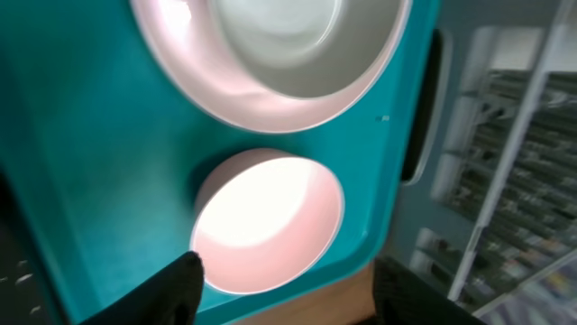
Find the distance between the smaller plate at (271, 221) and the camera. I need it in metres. 0.271 m, roughly.
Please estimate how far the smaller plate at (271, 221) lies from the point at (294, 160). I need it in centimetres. The distance is about 8.9 cm.
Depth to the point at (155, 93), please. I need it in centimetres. About 18.5 cm.
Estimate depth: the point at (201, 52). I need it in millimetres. Somewhere near 180 mm.
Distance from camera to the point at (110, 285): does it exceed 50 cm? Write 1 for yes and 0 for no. 0
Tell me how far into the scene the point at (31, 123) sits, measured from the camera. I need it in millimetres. I'd say 162 mm.
